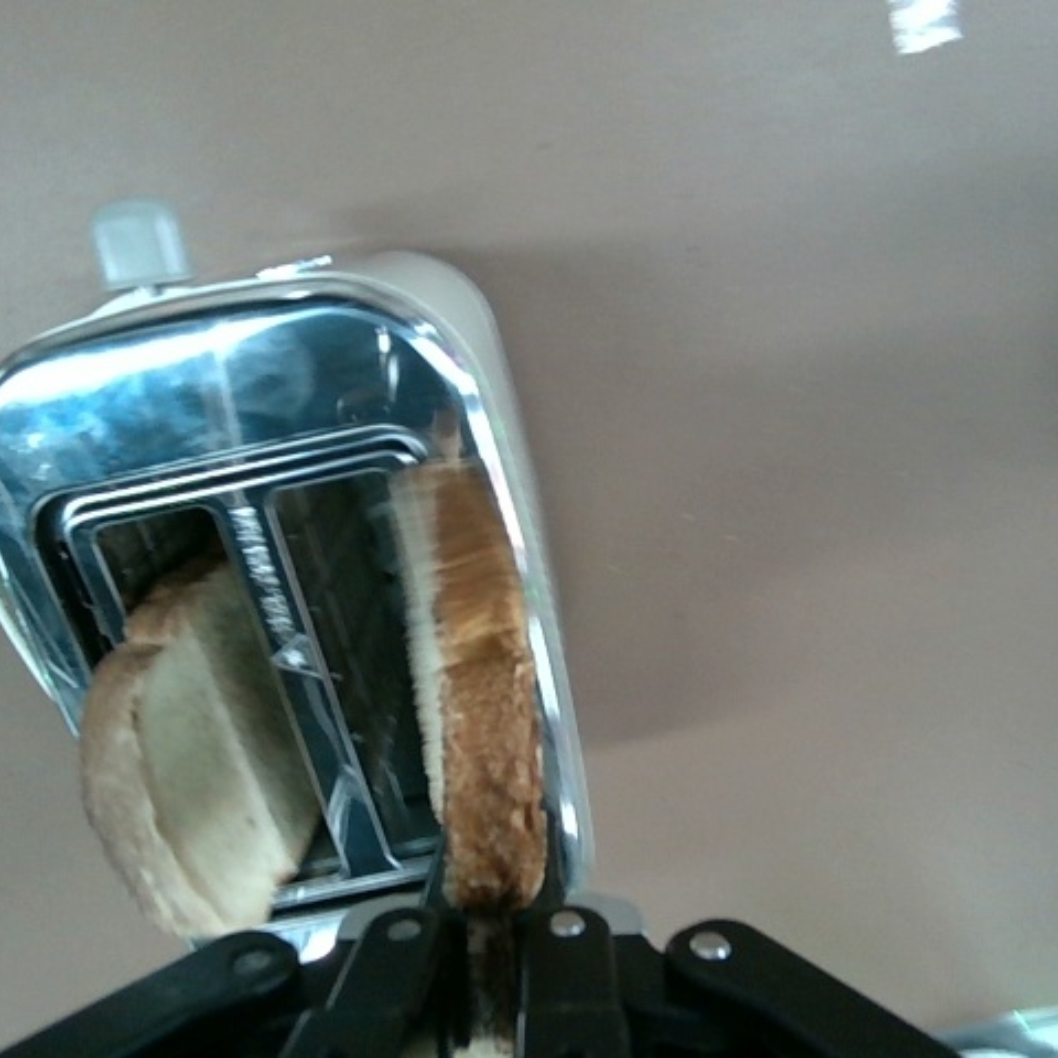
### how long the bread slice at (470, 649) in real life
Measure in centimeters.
Best guess, 7.6 cm.

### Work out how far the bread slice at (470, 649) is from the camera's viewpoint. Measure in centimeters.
Roughly 13.3 cm.

